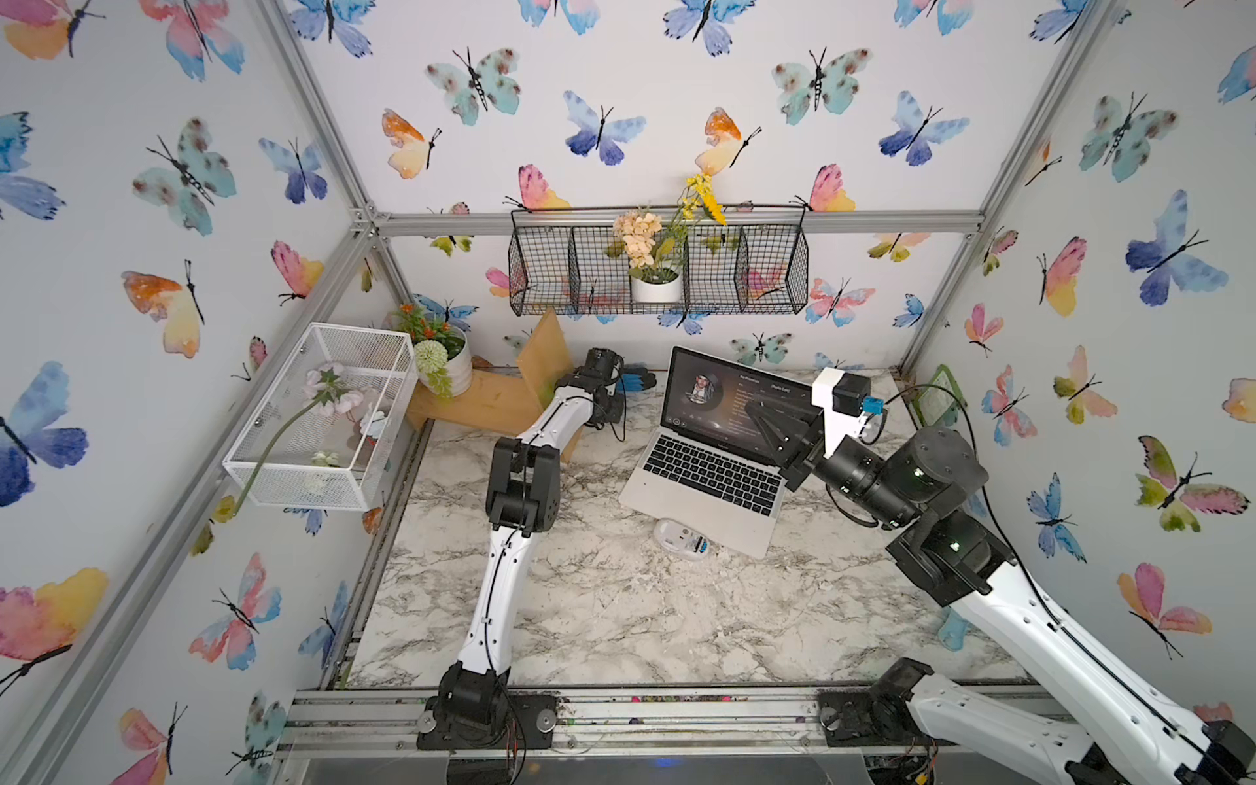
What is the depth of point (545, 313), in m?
0.927
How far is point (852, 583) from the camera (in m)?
0.898
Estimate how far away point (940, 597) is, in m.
0.487
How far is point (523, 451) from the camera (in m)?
0.713
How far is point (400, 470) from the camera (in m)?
1.107
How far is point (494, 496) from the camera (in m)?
0.704
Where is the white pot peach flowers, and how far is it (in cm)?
(657, 254), 87.9 cm
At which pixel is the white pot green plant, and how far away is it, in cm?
(443, 358), 95.6 cm
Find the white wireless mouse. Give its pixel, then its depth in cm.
(674, 535), 92.2 cm
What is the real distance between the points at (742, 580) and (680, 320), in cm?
59.1
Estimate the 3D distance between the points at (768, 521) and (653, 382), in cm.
42.1
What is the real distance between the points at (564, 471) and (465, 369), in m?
0.297
